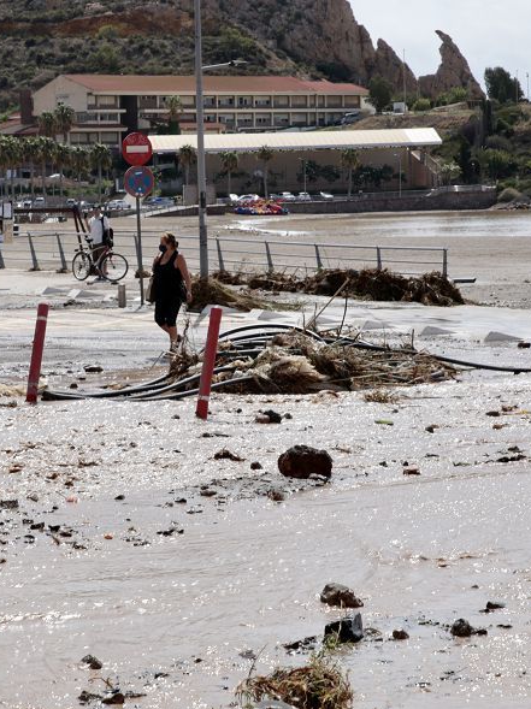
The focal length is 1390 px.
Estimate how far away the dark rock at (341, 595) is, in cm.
662.5
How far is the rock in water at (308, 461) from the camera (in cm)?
957.8
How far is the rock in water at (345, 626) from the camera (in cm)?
605.5
